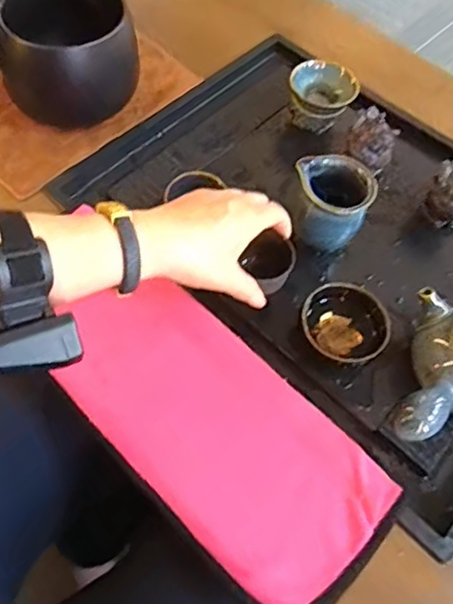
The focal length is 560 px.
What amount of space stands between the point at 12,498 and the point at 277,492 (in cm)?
25.5

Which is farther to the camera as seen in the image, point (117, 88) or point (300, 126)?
point (300, 126)

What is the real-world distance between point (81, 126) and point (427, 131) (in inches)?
15.63

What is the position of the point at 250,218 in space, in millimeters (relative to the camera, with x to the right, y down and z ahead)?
(18, -67, 447)

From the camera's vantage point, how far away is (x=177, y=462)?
1.567ft

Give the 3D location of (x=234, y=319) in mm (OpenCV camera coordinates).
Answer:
(6, 14, 540)

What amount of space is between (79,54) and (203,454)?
0.38 m

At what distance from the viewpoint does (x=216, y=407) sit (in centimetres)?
49.8

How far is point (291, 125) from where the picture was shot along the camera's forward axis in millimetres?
655

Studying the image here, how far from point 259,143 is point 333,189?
0.12 meters

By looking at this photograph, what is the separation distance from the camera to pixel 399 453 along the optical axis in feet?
1.66

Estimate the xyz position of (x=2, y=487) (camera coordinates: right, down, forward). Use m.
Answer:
(-0.213, 0.173, 0.541)

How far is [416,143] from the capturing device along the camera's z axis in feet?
2.14

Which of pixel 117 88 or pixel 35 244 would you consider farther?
pixel 117 88

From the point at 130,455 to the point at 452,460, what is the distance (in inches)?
10.70

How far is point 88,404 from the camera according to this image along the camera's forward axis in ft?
1.56

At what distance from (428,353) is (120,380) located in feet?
0.86

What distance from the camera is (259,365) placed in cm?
51.1

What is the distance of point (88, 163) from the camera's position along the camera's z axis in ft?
1.94

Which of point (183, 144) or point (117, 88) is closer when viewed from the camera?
point (117, 88)

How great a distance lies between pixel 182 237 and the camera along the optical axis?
0.41 metres

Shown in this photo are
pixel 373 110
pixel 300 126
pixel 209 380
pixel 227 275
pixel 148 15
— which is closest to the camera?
pixel 227 275

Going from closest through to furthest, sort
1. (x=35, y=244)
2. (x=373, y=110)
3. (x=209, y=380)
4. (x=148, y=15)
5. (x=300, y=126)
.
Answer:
(x=35, y=244) → (x=209, y=380) → (x=373, y=110) → (x=300, y=126) → (x=148, y=15)
